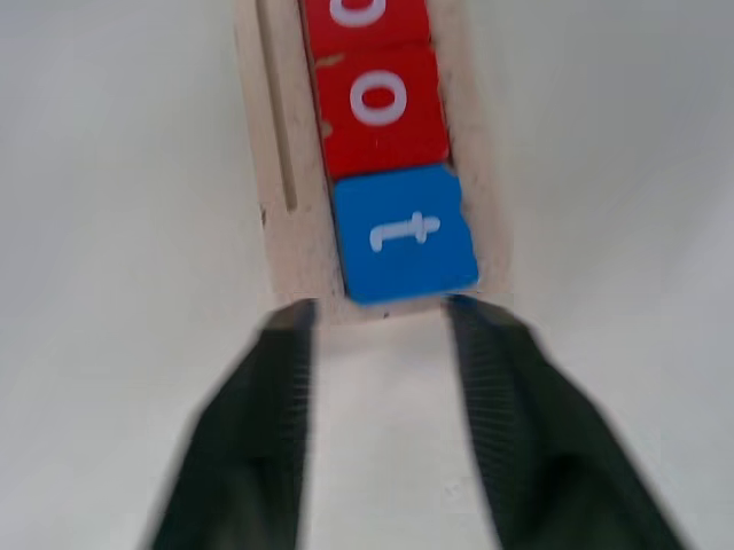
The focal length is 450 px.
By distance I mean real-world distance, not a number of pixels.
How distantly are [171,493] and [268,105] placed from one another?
98 millimetres

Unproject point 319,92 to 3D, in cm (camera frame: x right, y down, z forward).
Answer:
(-1.1, -4.8, 11.8)

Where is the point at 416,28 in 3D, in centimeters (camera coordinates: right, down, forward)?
(1.4, -6.4, 11.7)

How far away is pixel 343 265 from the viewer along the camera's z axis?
0.12m

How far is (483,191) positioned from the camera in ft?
0.39

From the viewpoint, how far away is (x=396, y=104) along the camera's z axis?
0.12 meters

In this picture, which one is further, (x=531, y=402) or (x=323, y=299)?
(x=323, y=299)

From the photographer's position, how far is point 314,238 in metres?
0.12

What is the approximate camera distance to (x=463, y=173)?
118 millimetres

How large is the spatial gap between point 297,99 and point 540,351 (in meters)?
0.09

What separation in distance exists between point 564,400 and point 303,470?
4.4 cm

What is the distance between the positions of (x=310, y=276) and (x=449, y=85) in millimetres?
63

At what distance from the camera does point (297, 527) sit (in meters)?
0.07

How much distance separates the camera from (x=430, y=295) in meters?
0.11

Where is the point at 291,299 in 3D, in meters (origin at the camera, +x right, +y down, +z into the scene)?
(-0.018, 0.006, 0.117)

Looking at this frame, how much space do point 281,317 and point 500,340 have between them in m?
0.04

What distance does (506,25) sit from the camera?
0.411 ft

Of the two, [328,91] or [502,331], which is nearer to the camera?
[502,331]

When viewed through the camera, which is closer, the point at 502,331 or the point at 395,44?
the point at 502,331

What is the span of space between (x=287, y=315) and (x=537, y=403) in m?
0.05

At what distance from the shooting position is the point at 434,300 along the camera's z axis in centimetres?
11.6
